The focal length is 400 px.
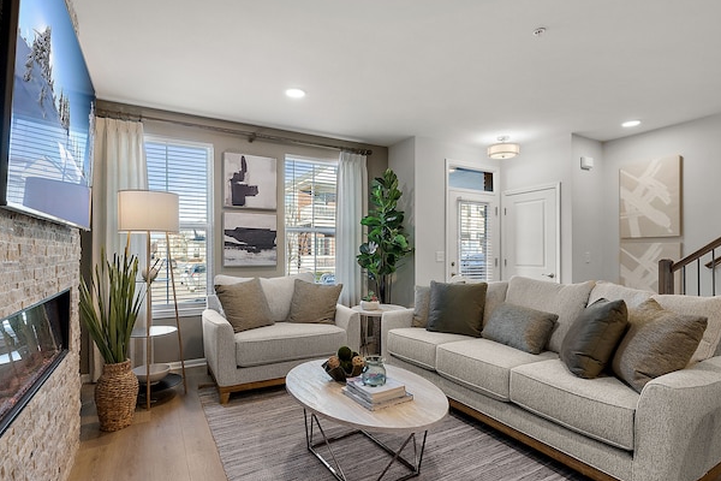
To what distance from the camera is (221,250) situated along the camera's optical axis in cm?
419

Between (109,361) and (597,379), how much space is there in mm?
2992

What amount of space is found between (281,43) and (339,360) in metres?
2.07

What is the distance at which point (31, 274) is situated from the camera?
1528 mm

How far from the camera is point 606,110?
12.7ft

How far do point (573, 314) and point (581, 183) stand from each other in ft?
8.56

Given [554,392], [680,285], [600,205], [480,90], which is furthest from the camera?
[600,205]

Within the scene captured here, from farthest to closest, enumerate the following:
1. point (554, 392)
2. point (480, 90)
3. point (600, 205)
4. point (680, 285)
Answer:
point (600, 205), point (680, 285), point (480, 90), point (554, 392)

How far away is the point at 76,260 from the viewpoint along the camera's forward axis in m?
2.35

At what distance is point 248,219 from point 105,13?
228cm

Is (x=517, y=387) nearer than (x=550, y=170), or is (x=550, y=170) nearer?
(x=517, y=387)

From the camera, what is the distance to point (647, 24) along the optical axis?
2.42m

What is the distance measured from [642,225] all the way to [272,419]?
4.45 meters

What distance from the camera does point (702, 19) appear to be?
2.37 m

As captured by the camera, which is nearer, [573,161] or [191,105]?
[191,105]

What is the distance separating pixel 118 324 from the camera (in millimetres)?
2659

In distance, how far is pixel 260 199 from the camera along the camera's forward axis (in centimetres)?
435

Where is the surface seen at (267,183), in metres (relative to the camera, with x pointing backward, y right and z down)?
(-4.40, -1.03, -0.63)

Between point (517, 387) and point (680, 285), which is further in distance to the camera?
point (680, 285)

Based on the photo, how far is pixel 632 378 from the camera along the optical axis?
1.99 metres

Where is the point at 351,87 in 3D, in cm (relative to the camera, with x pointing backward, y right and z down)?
(-338, -8, -129)

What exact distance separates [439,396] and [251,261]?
2.79 metres

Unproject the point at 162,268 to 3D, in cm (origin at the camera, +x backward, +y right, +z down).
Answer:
(-393, -195, 28)
